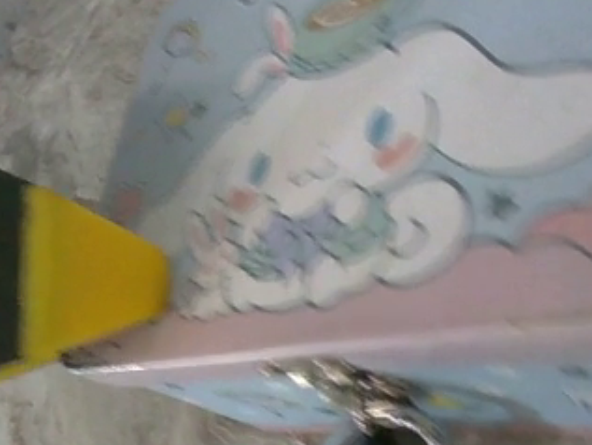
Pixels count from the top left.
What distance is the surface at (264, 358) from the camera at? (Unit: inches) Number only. 5.7
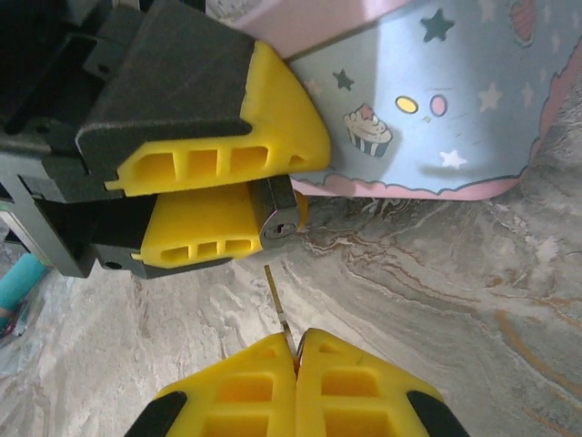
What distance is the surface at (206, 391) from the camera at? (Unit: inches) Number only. 2.6
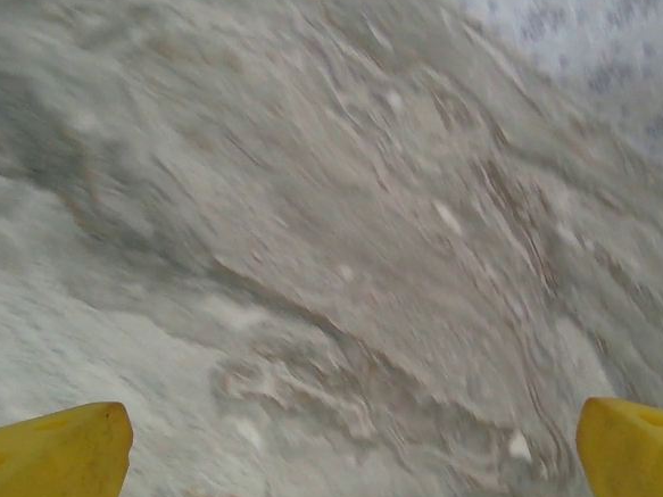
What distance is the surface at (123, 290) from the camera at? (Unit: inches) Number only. 9.0
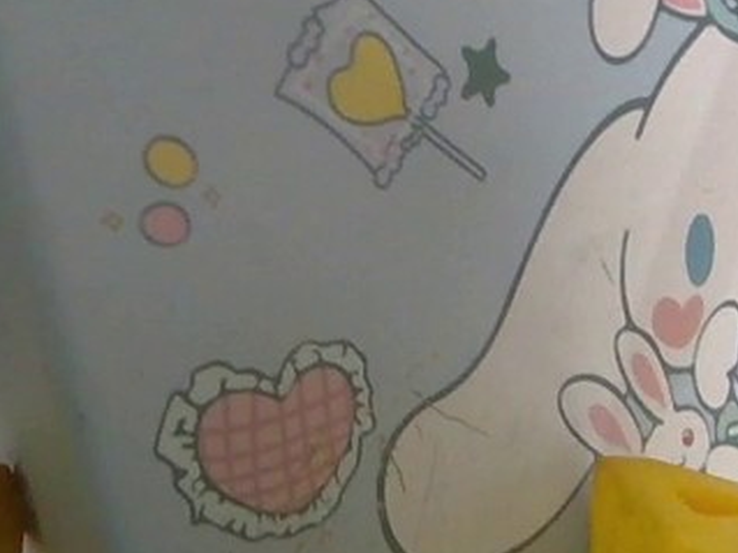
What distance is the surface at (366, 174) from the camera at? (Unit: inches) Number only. 3.0
